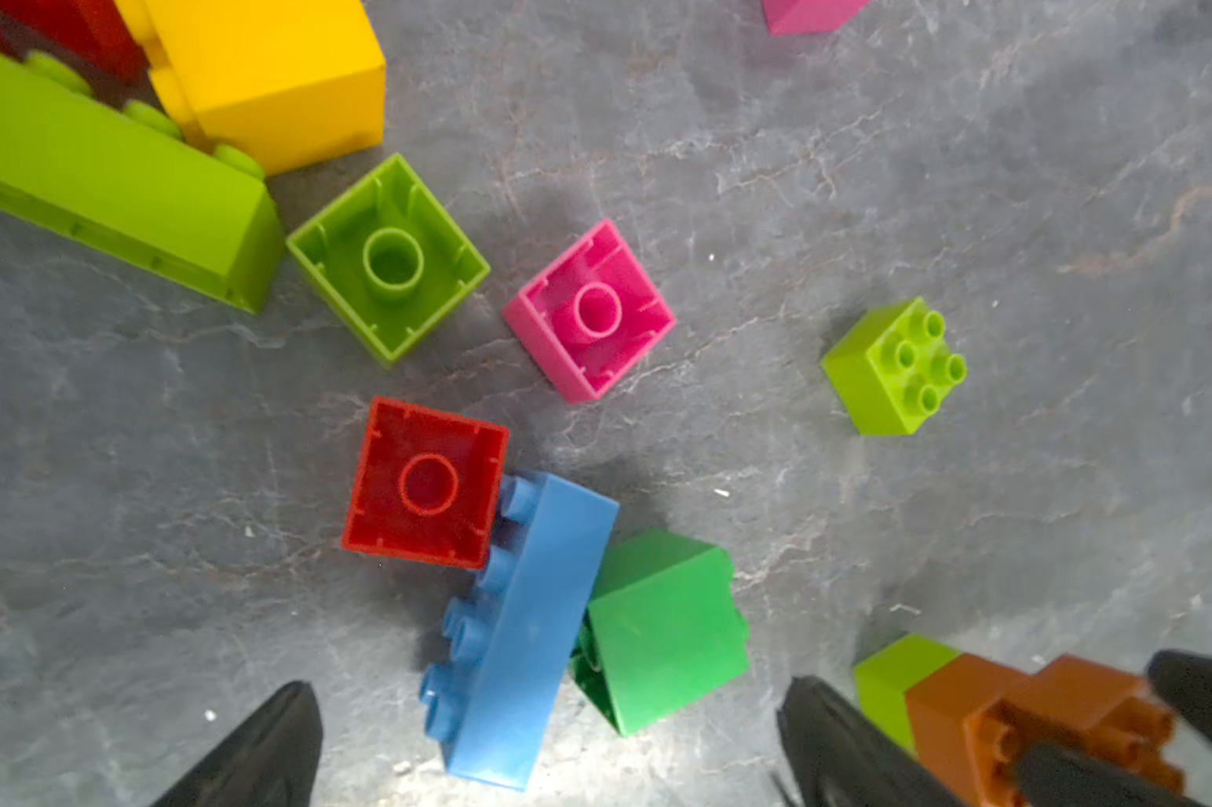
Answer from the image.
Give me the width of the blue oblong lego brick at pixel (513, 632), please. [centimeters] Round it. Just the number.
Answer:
3
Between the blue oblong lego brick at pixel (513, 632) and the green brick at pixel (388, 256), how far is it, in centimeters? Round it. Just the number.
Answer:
9
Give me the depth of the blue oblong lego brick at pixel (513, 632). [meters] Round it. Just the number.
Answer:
0.12
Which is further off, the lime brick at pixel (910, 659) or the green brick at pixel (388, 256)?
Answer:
lime brick
